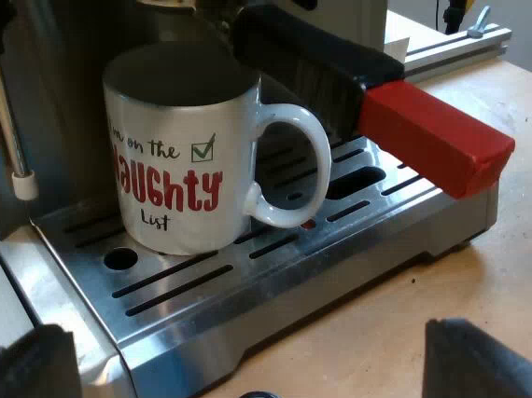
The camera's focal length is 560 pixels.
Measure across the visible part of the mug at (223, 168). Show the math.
Actual size ≈ 10.9 cm
Edge pixels: (205, 43), (234, 241)
Size in pixels = sqrt((234 - 205)^2 + (241 - 43)^2) = 200 px
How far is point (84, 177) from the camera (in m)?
0.34
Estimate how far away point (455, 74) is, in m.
0.65
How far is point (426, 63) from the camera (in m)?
0.63
